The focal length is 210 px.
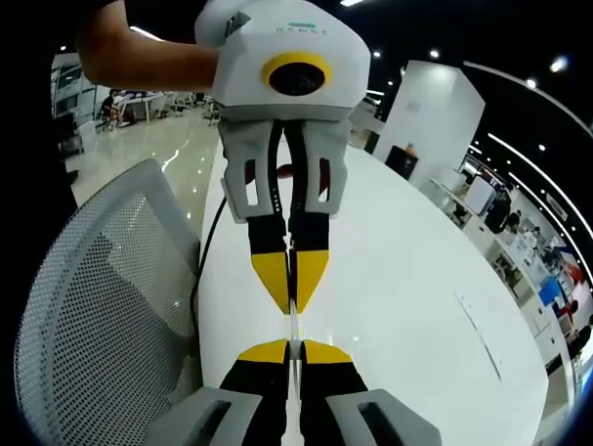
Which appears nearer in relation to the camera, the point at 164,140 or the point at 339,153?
the point at 339,153

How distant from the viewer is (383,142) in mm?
2457

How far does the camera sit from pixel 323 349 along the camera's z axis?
0.086 metres

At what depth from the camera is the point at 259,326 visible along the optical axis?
0.780 ft

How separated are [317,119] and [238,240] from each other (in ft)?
0.926

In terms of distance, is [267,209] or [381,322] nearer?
[267,209]

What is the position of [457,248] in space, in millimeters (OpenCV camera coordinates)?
(672, 91, 665)

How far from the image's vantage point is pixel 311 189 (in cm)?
13.2

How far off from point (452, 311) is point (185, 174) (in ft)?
8.600

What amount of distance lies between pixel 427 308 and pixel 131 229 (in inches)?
20.86

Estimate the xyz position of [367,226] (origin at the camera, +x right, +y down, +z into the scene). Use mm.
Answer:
(194, 7, 539)

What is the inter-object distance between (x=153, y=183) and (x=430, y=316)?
547mm

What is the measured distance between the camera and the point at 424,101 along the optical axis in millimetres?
1834

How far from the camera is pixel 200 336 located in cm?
20.0

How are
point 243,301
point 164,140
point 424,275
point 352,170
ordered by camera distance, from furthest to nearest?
1. point 164,140
2. point 352,170
3. point 424,275
4. point 243,301

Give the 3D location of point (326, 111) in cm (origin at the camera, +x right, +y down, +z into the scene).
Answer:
(1.7, -6.2, 10.1)

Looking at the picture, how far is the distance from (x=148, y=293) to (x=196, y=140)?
12.473 feet

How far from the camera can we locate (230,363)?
186 mm

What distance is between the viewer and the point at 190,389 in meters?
0.151

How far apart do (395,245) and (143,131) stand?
499.4 centimetres

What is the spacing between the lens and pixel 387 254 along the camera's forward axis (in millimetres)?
458

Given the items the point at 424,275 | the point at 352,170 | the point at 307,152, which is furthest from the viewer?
the point at 352,170

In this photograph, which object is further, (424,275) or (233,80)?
(424,275)
